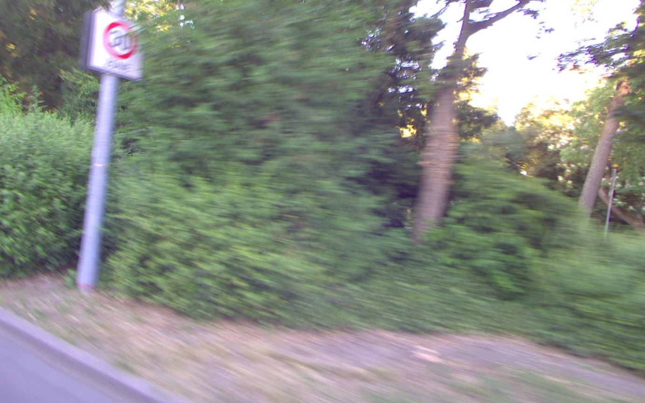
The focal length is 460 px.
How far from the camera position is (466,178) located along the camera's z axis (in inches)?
260

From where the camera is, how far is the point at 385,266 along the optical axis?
6096 millimetres

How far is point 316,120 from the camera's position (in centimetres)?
484

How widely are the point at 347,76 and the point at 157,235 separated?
2939mm

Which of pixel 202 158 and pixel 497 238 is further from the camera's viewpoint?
pixel 497 238

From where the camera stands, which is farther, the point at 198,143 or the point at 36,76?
the point at 36,76

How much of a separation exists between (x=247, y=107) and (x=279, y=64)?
0.75 metres

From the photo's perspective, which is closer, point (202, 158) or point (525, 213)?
point (202, 158)

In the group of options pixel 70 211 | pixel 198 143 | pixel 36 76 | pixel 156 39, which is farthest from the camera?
pixel 36 76

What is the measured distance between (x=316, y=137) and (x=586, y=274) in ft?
10.6

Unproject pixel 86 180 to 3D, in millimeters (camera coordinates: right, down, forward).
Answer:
(-3099, -261, 5921)

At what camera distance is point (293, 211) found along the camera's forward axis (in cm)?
483

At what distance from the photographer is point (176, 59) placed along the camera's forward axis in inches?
181

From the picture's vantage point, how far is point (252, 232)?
4402mm

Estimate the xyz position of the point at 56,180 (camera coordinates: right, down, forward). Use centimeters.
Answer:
(-310, -23, 525)

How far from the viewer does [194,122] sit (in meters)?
5.04

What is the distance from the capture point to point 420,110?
40.2ft

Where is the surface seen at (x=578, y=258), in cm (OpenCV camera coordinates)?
(312, 67, 574)

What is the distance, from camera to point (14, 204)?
16.2ft

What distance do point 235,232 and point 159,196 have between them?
2.76ft

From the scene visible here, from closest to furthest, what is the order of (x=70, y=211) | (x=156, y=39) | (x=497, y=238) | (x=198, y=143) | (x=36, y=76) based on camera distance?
(x=156, y=39), (x=198, y=143), (x=70, y=211), (x=497, y=238), (x=36, y=76)

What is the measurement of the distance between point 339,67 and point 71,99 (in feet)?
34.0

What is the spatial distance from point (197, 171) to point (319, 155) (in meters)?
1.38
